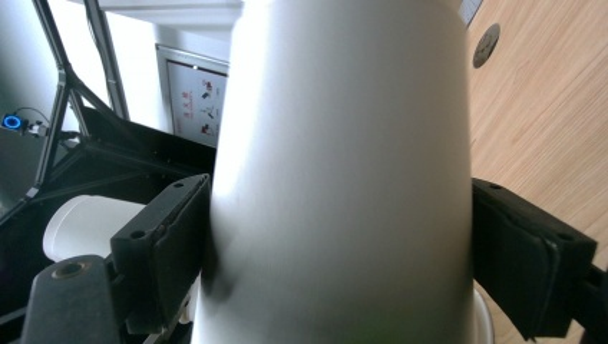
<question>Depth to the spot at (472, 224), please. No need to be exact.</question>
<answer>8 cm</answer>
<question>Depth to the spot at (29, 232), please. No need to be exact.</question>
<answer>147 cm</answer>
<question>Depth to the spot at (385, 221), please. No need to be exact.</question>
<answer>6 cm</answer>
<question>Depth to the spot at (263, 32), please. No need to be exact.</question>
<answer>8 cm</answer>
